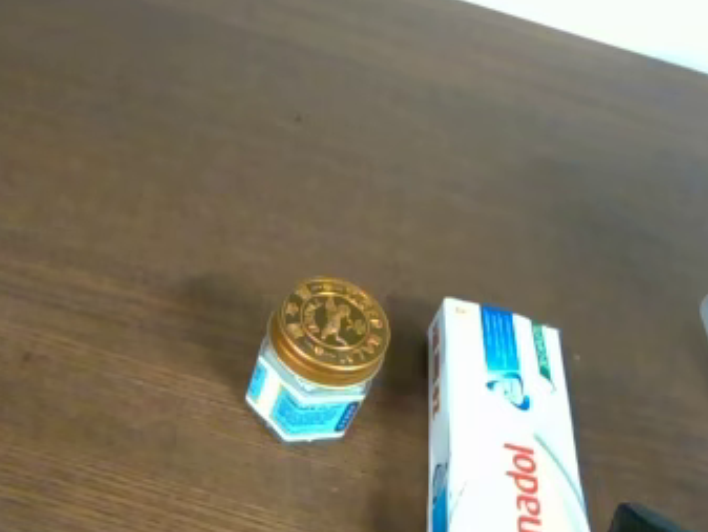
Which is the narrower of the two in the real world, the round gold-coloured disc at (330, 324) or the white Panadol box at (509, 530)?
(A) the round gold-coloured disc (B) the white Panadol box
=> (A)
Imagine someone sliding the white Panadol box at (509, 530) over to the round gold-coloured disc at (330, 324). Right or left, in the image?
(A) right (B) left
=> (B)
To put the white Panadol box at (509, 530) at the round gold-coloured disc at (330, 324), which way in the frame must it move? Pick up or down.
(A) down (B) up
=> (B)
